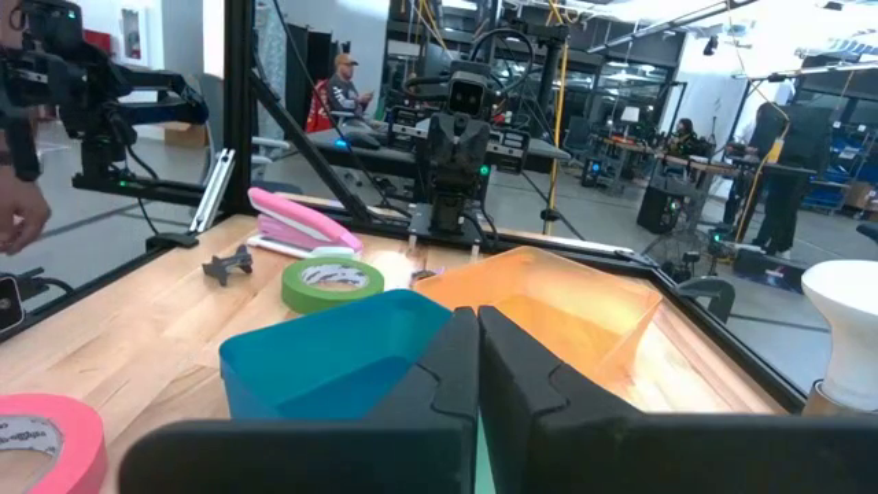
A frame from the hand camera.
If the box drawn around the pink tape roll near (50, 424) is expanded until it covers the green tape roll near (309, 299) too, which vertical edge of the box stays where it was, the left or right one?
Left
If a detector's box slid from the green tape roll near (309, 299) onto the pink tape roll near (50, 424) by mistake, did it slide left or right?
Left
